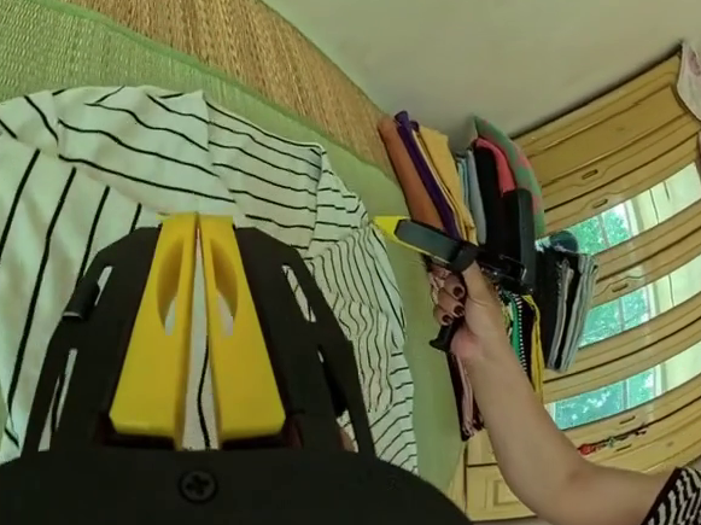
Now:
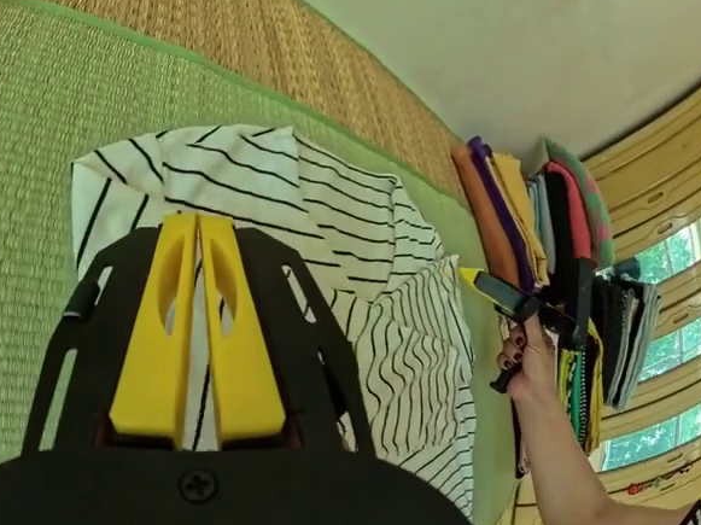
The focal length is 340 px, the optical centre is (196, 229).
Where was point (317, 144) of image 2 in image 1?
[231, 109]
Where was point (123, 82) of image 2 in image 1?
[23, 42]
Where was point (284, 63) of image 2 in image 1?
[199, 29]
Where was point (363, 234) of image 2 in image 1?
[280, 200]
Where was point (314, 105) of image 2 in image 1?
[229, 71]
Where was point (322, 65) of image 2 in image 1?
[242, 35]
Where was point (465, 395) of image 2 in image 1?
[398, 360]
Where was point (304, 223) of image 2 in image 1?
[214, 187]
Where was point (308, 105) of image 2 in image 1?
[222, 71]
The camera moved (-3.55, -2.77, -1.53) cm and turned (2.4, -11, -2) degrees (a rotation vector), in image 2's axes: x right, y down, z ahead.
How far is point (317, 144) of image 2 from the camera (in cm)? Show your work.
In image 1: (231, 109)
Lens distortion: small
Corrected for the turn = (231, 109) rotated by (-2.4, 11, 2) degrees = (302, 123)
Parallax in y = 123 - 144 = -21 px
Pixels from centre = 123 - 229 = -106 px
Depth = (focal length × move down - pixels from centre × move ahead) / parallax = (340 × (-2.77) - (-106) × (-1.53)) / (-21) = (-941.8 - 162.18) / (-21) = -1103.98 / (-21) = 52.6 cm
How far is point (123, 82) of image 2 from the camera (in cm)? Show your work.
In image 1: (23, 42)
Lens distortion: too large to triangulate
Depth ≈ 36.7 cm
